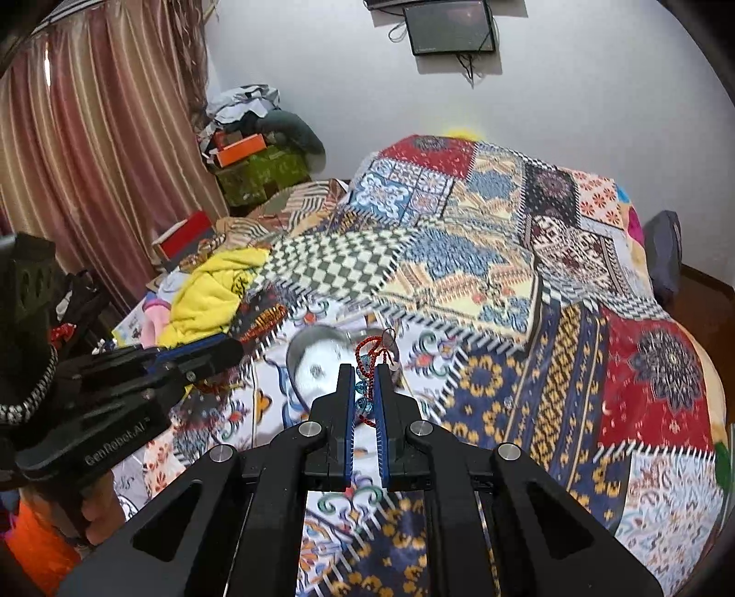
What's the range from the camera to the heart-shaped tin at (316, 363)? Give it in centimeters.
25.2 centimetres
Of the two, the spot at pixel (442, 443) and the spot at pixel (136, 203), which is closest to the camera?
the spot at pixel (442, 443)
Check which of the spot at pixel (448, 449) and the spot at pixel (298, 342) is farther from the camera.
the spot at pixel (298, 342)
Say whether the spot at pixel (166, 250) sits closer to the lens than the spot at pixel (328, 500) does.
no
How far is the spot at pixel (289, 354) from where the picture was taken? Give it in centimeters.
25.2 centimetres
